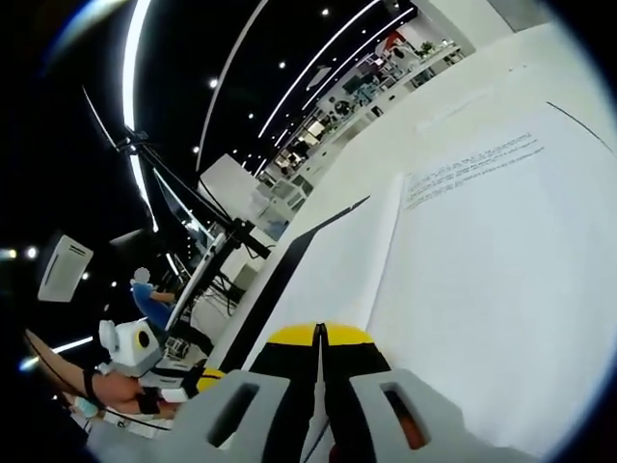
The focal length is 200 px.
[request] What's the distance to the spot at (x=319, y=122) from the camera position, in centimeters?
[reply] The spot at (x=319, y=122) lies at roughly 498 centimetres from the camera.
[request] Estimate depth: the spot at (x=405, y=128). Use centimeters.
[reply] The spot at (x=405, y=128) is at a depth of 37 centimetres.
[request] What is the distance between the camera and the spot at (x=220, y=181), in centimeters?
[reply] The distance between the camera and the spot at (x=220, y=181) comes out to 415 centimetres.
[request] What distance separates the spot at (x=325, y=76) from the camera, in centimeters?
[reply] The distance from the camera to the spot at (x=325, y=76) is 469 centimetres.
